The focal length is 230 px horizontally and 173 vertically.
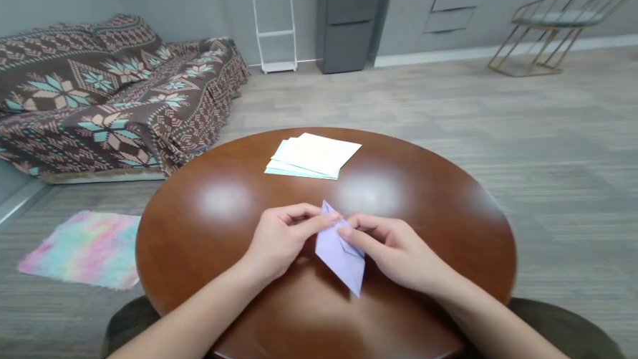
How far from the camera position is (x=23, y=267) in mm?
843

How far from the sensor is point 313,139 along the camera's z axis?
55.4 centimetres

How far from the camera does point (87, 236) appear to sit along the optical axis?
96.3cm

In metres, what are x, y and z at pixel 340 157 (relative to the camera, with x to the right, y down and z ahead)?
(0.042, -0.061, 0.500)

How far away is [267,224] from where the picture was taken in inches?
9.67

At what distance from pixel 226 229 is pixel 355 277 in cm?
21.3

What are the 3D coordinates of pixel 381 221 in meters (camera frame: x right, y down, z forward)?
(0.066, 0.061, 0.255)

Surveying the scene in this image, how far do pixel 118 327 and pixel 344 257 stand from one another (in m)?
0.34

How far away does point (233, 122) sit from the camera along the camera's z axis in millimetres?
1996

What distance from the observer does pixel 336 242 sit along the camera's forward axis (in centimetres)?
24.9

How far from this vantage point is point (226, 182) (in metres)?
0.43

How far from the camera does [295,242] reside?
22.4cm

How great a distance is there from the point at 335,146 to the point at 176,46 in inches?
140.32

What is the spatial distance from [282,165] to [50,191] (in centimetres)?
196.4

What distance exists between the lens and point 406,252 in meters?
0.22

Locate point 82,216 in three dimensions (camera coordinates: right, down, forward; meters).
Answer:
(-1.357, 0.278, 1.080)

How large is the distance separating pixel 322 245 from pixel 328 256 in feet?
0.05
